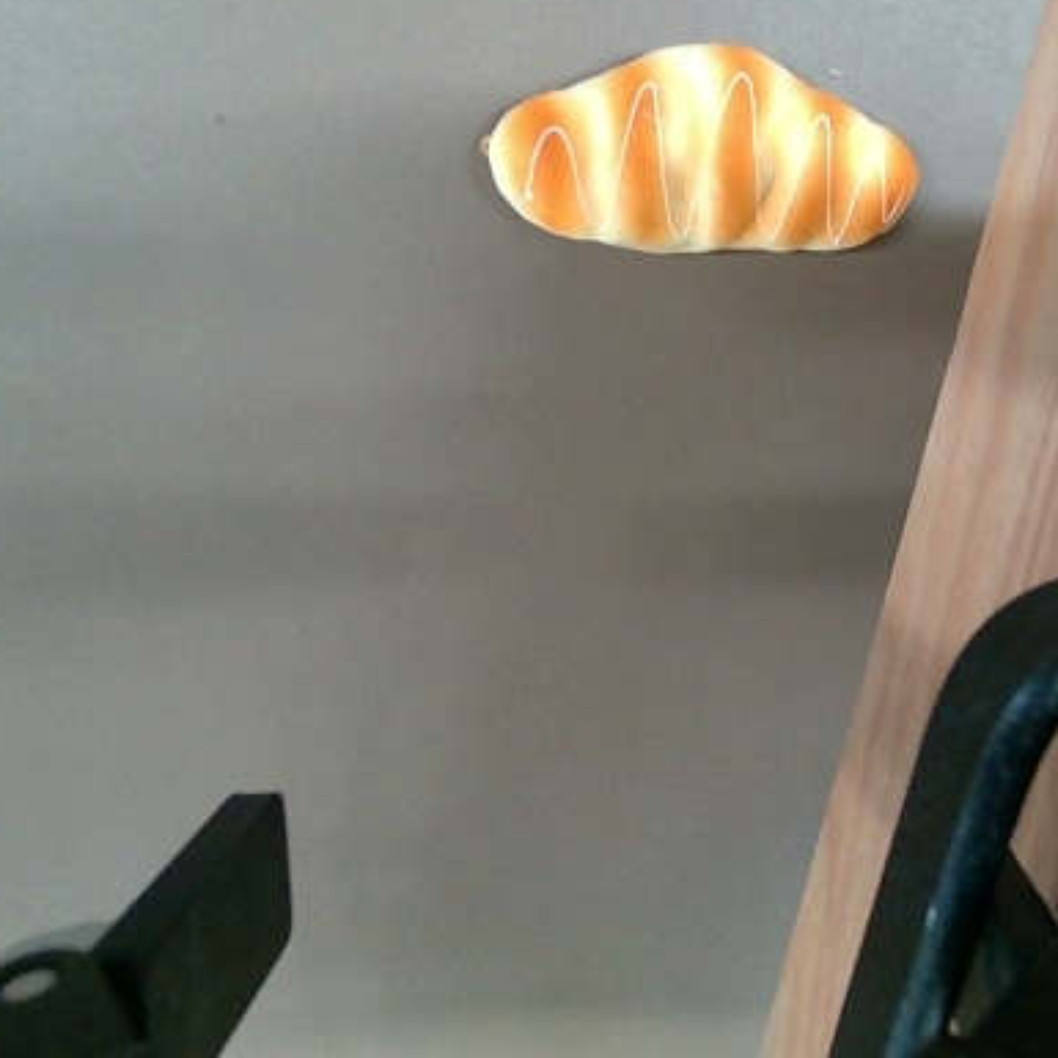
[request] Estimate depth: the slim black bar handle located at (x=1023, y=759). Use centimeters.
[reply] about 11.4 centimeters
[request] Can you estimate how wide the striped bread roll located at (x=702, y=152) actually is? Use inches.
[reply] about 2.4 inches
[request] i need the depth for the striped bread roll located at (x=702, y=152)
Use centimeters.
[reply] about 31.2 centimeters
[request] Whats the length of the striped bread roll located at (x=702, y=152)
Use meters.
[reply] about 0.133 meters
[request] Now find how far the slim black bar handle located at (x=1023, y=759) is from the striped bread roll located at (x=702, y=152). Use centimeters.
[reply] about 23.0 centimeters
